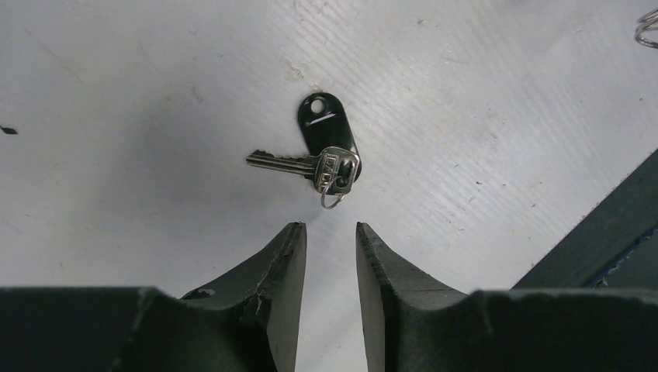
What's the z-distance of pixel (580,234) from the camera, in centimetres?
22.6 cm

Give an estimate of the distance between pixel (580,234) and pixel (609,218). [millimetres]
23 mm

